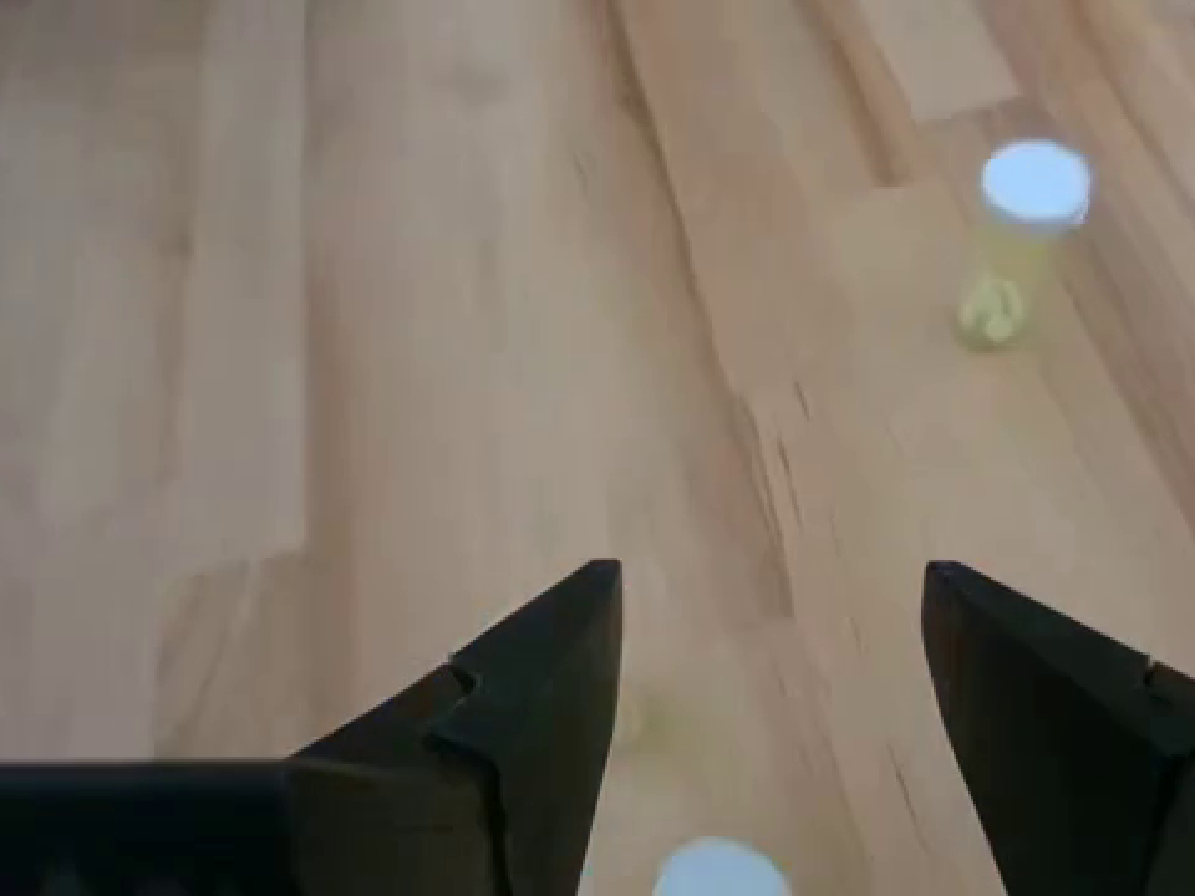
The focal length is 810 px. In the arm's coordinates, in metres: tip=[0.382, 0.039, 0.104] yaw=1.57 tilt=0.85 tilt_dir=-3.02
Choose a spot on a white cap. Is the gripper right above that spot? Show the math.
White cap: at (1036, 190)
Where the gripper would land: (809, 724)
Gap right in the image ≈ 0.064 m
Gap up in the image ≈ 0.117 m
Image right, in the arm's axes = (cos(yaw), sin(yaw)) = (cos(1.57), sin(1.57)) = (0.001, 1.000)
Image up, in the arm's axes = (-sin(yaw), cos(yaw)) = (-1.000, 0.001)
Move = gap right * image right + gap up * image up = 0.064 * (0.001, 1.000) + 0.117 * (-1.000, 0.001) = (-0.117, 0.064) m
Goal = tip + move = (0.382, 0.039) + (-0.117, 0.064) = (0.265, 0.103) m
Length of the move = sqrt((-0.117)^2 + 0.064^2) = 0.133 m
Lined up (within 0.02 m)? 0.133 >= 0.02, so no
